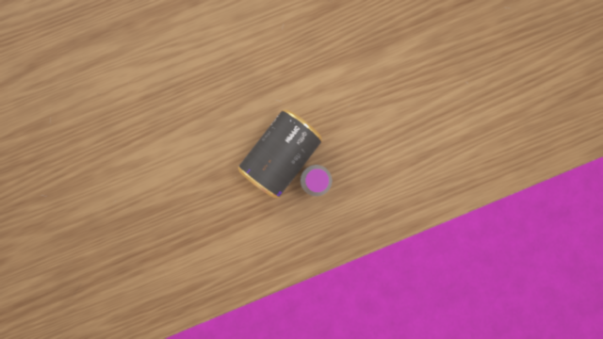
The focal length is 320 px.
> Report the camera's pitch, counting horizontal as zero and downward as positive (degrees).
Approx. 88°.
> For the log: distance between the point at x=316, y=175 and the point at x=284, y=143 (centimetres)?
Approx. 6.2 centimetres.
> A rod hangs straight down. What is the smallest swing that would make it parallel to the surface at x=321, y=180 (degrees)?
Approx. 90°.
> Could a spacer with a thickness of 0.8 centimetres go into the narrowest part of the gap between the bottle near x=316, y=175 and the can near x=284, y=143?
No.
